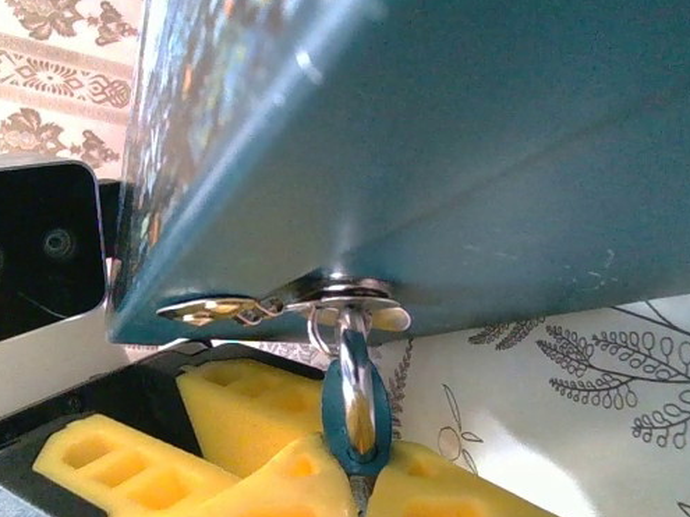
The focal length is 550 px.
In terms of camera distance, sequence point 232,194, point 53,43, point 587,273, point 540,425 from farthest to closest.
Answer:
point 53,43, point 540,425, point 587,273, point 232,194

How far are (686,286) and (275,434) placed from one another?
87mm

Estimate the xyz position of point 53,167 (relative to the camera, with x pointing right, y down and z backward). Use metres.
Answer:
(-0.073, -0.023, -0.137)

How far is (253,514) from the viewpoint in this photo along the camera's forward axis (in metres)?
0.070

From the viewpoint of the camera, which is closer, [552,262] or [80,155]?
[552,262]

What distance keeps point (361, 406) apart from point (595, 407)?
0.136 ft

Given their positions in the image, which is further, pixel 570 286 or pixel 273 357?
pixel 273 357

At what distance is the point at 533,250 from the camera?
0.069m

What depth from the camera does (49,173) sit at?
5.37 inches

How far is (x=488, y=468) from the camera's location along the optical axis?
11.4 centimetres

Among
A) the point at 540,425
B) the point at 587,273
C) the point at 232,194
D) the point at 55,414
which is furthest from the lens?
the point at 55,414

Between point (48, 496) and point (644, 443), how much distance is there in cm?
10.2

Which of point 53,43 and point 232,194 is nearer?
point 232,194

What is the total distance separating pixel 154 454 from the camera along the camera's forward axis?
108 mm

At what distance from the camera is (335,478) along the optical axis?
7.7 centimetres

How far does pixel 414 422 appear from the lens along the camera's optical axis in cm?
14.0

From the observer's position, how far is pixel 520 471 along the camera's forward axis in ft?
0.346

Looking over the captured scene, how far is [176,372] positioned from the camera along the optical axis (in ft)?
0.485

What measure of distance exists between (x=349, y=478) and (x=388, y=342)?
0.248 feet

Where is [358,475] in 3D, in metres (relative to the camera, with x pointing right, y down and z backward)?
(0.002, 0.031, -0.078)

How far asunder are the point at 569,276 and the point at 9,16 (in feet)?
2.207

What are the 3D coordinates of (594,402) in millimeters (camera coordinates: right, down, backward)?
(43, 25, -93)

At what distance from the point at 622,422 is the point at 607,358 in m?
0.011
